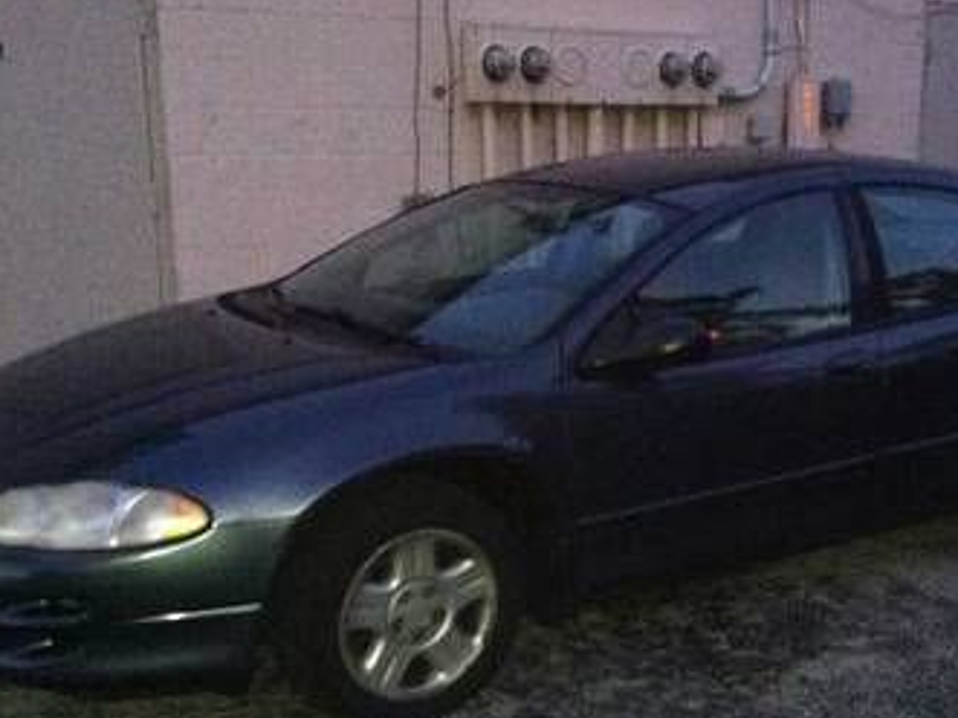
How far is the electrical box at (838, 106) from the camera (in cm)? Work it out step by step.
Opposite edges: (836, 76), (836, 130)
True size ≈ 31.9 cm
Size in the image = 130 - 76 = 54 px
Focal length ≈ 1440 px
Depth = focal length · true size / size in the image = 1440 · 31.9 / 54 = 850.7 cm
